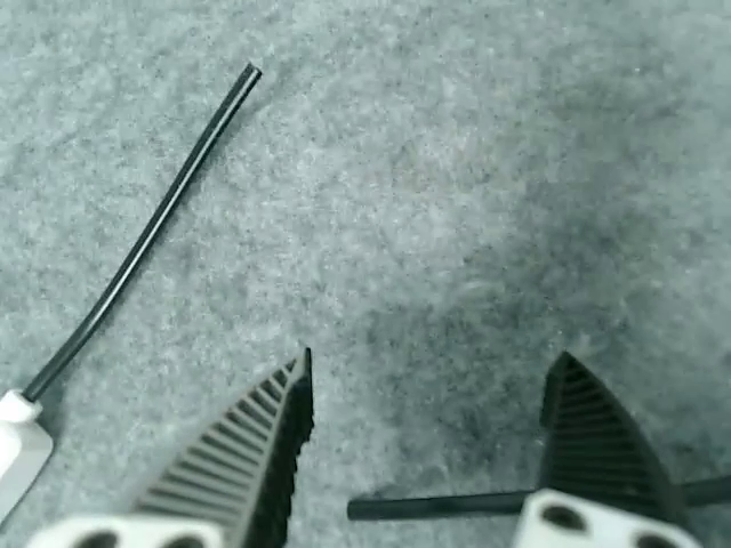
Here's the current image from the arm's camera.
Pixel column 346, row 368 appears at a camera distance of 148 millimetres.
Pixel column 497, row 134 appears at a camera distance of 147 millimetres.
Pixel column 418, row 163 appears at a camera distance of 151 millimetres.
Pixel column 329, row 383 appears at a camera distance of 149 millimetres.
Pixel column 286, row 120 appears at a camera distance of 161 millimetres.
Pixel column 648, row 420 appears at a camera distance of 130 millimetres.
